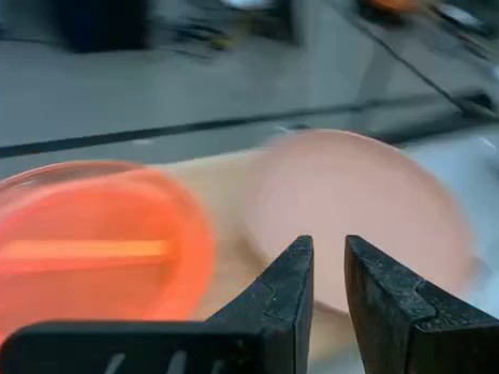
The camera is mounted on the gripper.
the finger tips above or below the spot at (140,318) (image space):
above
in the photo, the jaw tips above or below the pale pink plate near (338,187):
below
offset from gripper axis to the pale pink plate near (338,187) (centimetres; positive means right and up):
[3, -5]
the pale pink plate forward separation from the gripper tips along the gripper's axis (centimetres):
23
